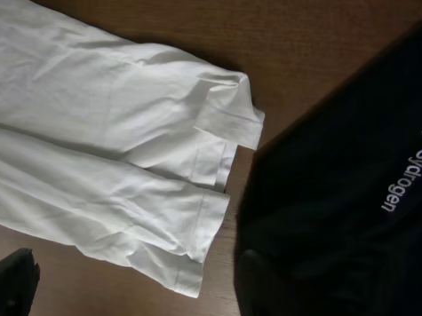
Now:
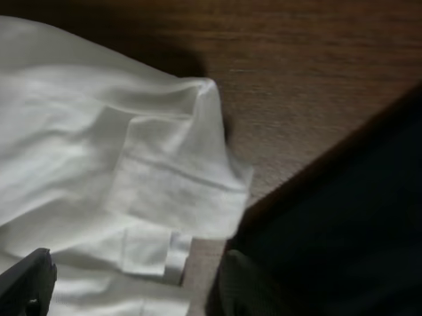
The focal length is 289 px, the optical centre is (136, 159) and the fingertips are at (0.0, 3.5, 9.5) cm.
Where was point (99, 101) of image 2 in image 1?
[195, 80]
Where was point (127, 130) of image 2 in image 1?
[206, 94]
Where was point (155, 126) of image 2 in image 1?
[220, 92]
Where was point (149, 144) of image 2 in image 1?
[217, 100]
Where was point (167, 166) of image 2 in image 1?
[223, 111]
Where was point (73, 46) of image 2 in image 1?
[187, 56]
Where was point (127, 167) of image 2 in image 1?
[206, 108]
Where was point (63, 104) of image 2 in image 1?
[175, 85]
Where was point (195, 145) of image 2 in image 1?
[238, 101]
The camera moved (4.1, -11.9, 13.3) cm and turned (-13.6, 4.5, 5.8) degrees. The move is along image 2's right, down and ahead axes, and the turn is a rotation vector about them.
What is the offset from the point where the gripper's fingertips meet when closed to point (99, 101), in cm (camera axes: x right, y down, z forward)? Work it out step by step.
Same point in image 1: (195, 80)
Lens distortion: small
Without the rotation = (195, 80) rotated by (13.6, -4.5, -5.8) degrees = (164, -4)
Shift in y = -4 − 101 = -105 px
Pixels from centre = -4 − 159 = -163 px
Depth = (focal length × move down − pixels from centre × move ahead) / shift = (289 × (-11.9) − (-163) × 13.3) / (-105) = (-3439.1 − (-2167.9)) / (-105) = -1271.2 / (-105) = 12.1 cm
Right of the camera = (x − centre x) × depth / focal length = (99 − 136) × 12.1 / 289 = -1.5 cm
Down from the camera = (y − centre y) × depth / focal length = (101 − 159) × 12.1 / 289 = -2.4 cm
Offset = (right, down, depth) − fingertips = (-1.5, -2.4, 12.1) − (0.0, 3.5, 9.5) = (-1.5, -5.9, 2.6) cm
Between the fingers? no
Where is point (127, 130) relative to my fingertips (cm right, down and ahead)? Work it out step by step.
Same point in image 1: (206, 94)
Lens distortion: small
Without the rotation = (206, 94) rotated by (13.6, -4.5, -5.8) degrees = (176, 12)
Shift in y = 12 − 130 = -118 px
Pixels from centre = 12 − 159 = -147 px
Depth = (focal length × move down − pixels from centre × move ahead) / shift = (289 × (-11.9) − (-147) × 13.3) / (-118) = (-3439.1 − (-1955.1)) / (-118) = -1484 / (-118) = 12.6 cm
Right of the camera = (x − centre x) × depth / focal length = (127 − 136) × 12.6 / 289 = -0.4 cm
Down from the camera = (y − centre y) × depth / focal length = (130 − 159) × 12.6 / 289 = -1.3 cm
Offset = (right, down, depth) − fingertips = (-0.4, -1.3, 12.6) − (0.0, 3.5, 9.5) = (-0.4, -4.8, 3.1) cm
Between the fingers? no
